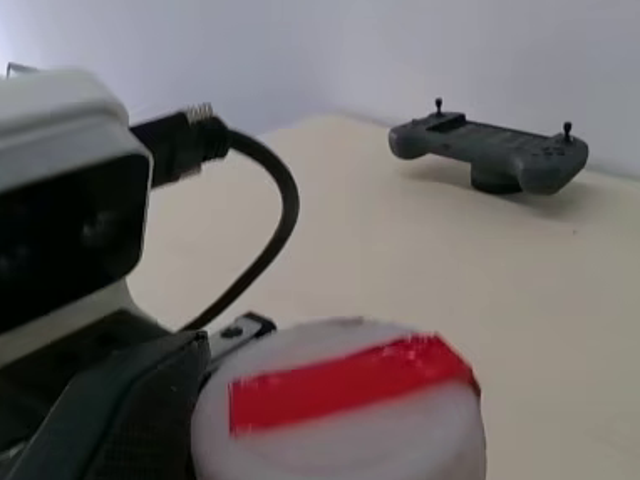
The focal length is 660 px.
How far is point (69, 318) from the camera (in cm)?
15.3
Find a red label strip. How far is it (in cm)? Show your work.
Location: (268, 402)
Opposite edges: (230, 403), (462, 360)
Apparent size = sqrt((462 - 230)^2 + (403 - 360)^2) = 236 px
Real size ≈ 3.3 cm
Distance = focal length * real size / apparent size = 660 * 3.3 / 236 = 9.2 cm
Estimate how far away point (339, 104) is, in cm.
91.3
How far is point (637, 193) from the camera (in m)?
0.654
